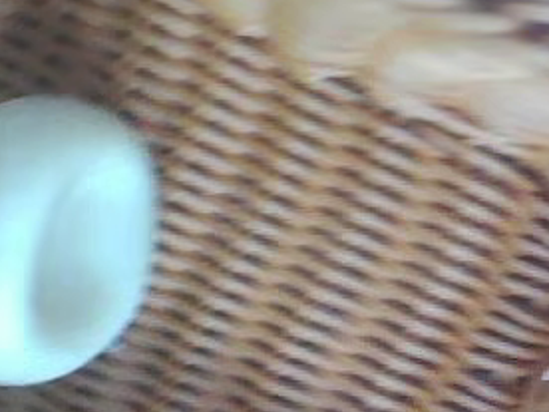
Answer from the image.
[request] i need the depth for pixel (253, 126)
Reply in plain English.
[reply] Judging by eye, pixel (253, 126) is 238 millimeters from the camera.
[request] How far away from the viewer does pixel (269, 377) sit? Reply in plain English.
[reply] From the lens, pixel (269, 377) is about 253 millimeters away.
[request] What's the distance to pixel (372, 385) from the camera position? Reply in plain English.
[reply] The depth of pixel (372, 385) is 252 millimeters.
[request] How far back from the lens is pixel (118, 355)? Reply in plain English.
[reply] Relative to the camera, pixel (118, 355) sits at a depth of 252 millimeters.
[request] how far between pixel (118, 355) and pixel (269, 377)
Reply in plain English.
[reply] A straight line from pixel (118, 355) to pixel (269, 377) would be 38 millimeters long.
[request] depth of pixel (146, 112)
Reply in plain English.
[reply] Judging by eye, pixel (146, 112) is 238 millimeters from the camera.
